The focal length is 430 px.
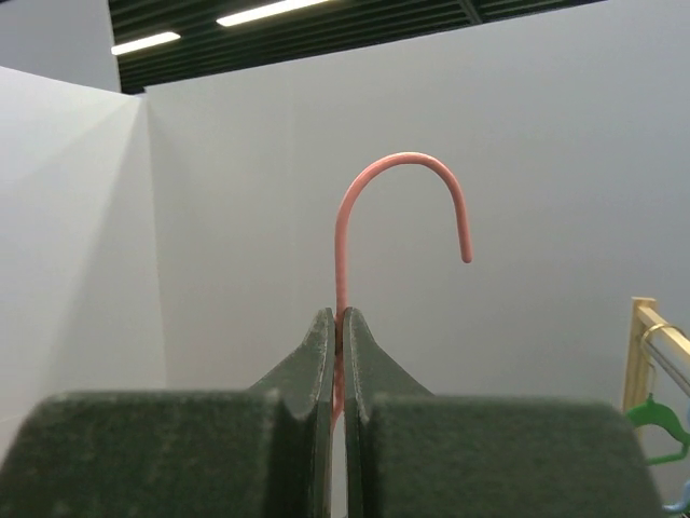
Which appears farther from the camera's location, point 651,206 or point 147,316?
point 147,316

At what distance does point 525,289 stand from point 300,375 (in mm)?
623

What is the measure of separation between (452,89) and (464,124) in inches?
2.31

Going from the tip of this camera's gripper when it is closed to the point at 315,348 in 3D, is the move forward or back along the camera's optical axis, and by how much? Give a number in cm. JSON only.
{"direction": "back", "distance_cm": 4.5}

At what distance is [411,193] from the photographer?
0.704 meters

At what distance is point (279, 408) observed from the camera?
4.0 cm

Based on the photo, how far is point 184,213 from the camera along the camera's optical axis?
93.8 cm

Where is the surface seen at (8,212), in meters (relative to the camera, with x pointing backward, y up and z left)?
(-0.738, 0.091, 0.595)

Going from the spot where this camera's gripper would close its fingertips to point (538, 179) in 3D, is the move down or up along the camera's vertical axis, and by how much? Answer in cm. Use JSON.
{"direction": "up", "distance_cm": 14.2}

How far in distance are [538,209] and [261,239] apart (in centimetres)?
51.0

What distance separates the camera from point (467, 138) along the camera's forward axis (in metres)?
0.654

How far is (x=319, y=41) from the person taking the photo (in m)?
3.464

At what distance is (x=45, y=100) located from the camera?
0.779m

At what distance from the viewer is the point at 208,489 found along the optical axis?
3.0cm

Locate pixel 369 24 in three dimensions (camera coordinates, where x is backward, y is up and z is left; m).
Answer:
(-3.208, 1.826, -0.182)

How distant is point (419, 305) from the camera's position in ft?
2.366

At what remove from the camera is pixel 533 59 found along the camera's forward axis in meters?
0.602

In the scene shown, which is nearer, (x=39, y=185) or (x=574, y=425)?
(x=574, y=425)

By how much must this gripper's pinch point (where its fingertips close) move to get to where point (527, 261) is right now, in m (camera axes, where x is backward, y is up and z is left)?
(-0.487, 0.022, -0.276)

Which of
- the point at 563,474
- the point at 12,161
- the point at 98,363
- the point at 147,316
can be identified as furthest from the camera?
the point at 147,316

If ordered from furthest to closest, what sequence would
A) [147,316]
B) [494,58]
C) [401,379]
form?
[147,316] → [494,58] → [401,379]

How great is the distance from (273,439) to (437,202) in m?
0.677

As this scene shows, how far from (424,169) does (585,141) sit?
233 mm

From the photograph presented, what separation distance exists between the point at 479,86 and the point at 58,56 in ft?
3.278

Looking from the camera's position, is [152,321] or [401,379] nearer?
[401,379]

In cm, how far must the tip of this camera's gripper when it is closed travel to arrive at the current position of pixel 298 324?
70.2

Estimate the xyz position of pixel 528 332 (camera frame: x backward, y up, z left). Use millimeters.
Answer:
(-647, -106, -281)
